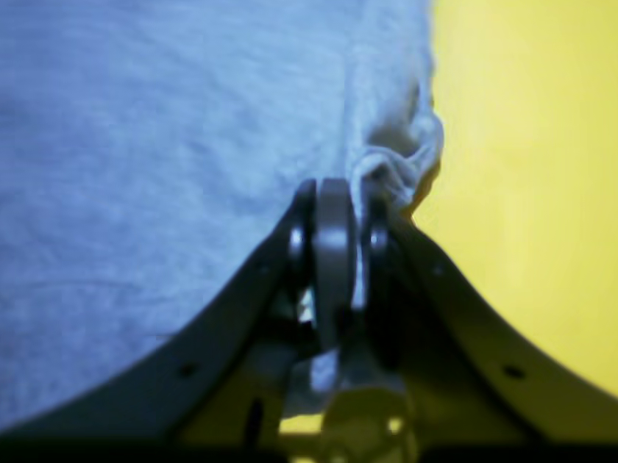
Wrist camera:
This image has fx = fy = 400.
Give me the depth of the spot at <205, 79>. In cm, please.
23 centimeters
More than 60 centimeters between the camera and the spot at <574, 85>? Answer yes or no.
No
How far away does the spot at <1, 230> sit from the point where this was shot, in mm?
206 millimeters
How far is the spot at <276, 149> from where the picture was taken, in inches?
9 inches
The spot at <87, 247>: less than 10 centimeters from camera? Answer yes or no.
No
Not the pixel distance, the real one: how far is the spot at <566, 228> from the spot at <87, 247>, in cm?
28 centimeters
